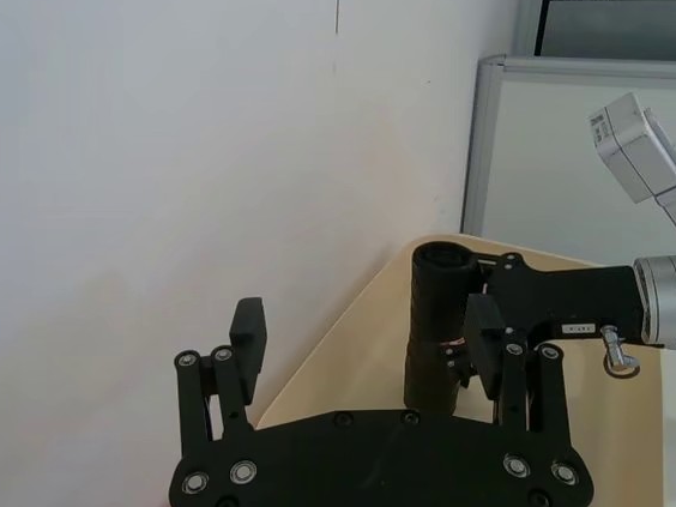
Q1. camera to the spot at pixel (185, 36) longer than camera to the garbage bag at pixel (436, 320)? Yes or no?
A1. no

Q2. Pick the nearer of the spot at pixel (325, 476) and the spot at pixel (8, 476). Answer in a sentence.
A2. I'd say the spot at pixel (325, 476).

Q3. The spot at pixel (477, 183) vs the spot at pixel (315, 203): is the first one nearer the camera? Yes or no?
A3. no

